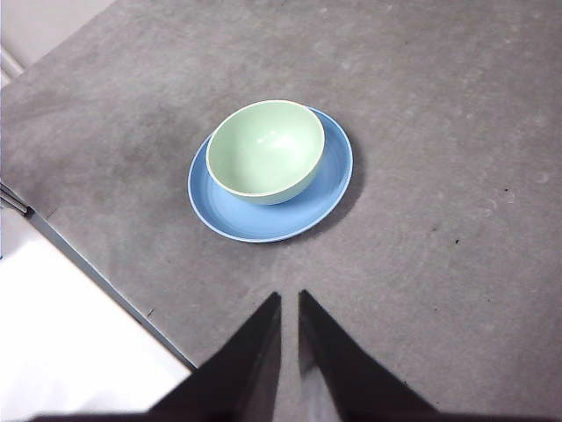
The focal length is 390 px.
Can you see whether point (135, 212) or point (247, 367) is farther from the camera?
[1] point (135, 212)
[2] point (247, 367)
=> 1
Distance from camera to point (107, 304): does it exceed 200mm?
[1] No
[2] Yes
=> 2
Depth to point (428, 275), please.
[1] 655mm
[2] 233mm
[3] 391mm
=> 3
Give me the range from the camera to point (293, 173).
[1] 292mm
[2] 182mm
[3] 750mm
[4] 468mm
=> 4
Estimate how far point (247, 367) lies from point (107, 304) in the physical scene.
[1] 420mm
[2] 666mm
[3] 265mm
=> 1
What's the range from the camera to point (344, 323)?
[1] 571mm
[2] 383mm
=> 2
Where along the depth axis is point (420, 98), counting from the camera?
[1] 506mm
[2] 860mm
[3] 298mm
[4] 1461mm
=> 1
